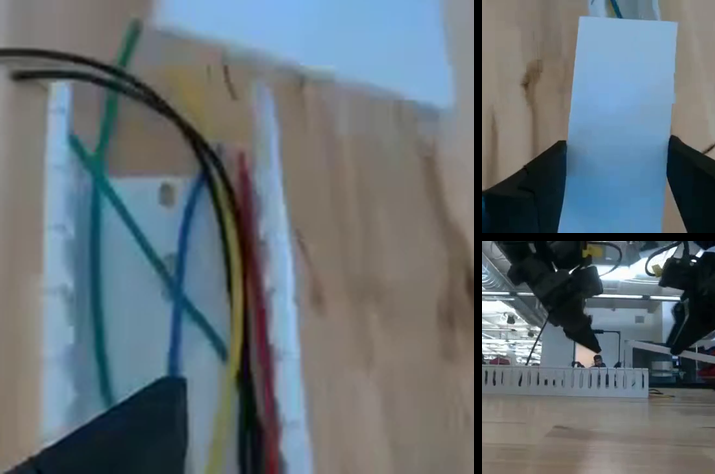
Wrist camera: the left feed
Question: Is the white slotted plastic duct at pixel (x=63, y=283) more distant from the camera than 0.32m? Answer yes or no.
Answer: No

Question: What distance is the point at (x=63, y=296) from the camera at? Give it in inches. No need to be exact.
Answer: 8in

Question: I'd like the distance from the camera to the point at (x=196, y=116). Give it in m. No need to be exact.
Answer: 0.24m

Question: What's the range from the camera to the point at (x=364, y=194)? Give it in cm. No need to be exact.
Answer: 23cm

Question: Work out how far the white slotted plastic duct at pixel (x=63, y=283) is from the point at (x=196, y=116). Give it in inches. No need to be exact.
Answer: 3in

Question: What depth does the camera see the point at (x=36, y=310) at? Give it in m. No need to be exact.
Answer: 0.21m

